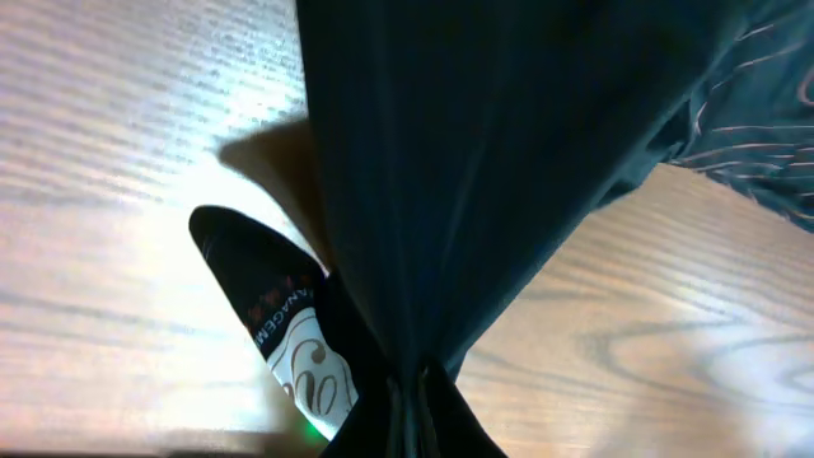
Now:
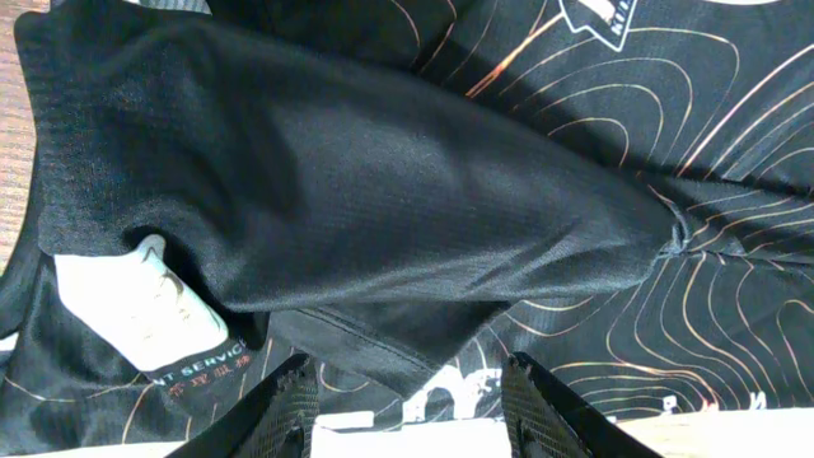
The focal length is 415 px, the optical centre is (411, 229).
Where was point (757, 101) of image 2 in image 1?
out of view
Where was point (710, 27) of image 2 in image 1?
out of view
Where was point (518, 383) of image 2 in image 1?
on the gripper
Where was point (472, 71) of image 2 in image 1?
out of view
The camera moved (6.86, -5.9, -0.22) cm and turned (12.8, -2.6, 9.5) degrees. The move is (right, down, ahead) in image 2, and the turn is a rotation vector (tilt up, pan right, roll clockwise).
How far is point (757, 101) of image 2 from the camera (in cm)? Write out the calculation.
Same point in image 1: out of view, so can't triangulate
Estimated depth ≈ 16.6 cm
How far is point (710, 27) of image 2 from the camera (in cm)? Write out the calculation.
Same point in image 1: out of view, so can't triangulate
Estimated depth ≈ 15.2 cm
